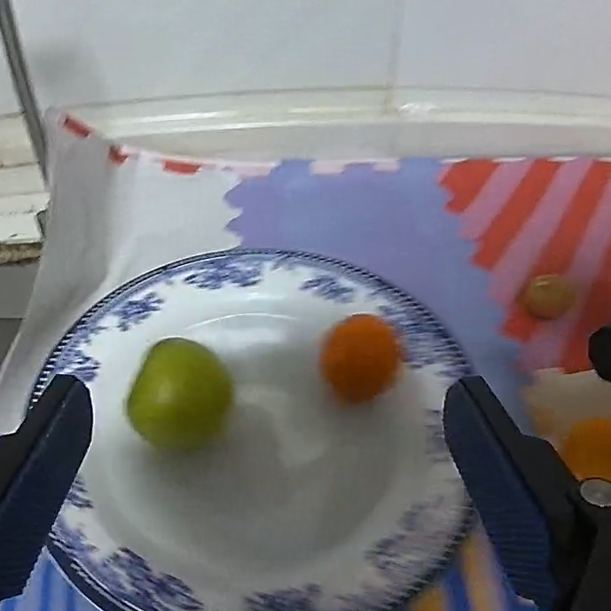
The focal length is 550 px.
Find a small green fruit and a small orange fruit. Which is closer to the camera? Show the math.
Small green fruit: pixel (183, 390), depth ≈ 21.9 cm
Small orange fruit: pixel (360, 358), depth ≈ 24.1 cm
Depths: 21.9 < 24.1
Answer: small green fruit
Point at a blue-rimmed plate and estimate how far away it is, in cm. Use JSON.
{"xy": [262, 543], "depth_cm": 20.7}
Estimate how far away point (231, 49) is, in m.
0.353
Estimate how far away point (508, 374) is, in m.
0.269
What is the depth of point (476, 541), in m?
0.203
